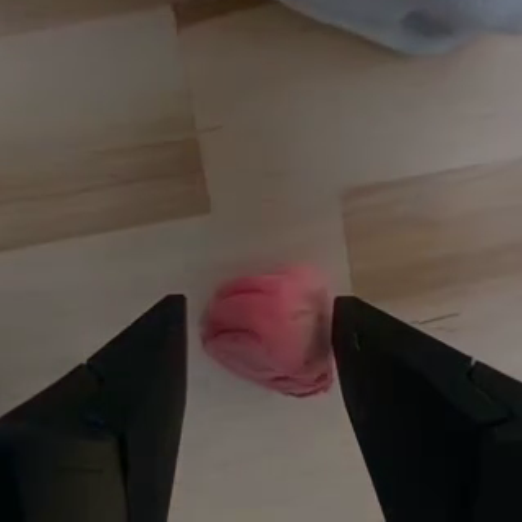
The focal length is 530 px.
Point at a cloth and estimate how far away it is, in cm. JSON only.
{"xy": [265, 324], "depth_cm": 11.0}
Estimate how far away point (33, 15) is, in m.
0.113
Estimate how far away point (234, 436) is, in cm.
13.2
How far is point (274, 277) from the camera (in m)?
0.116
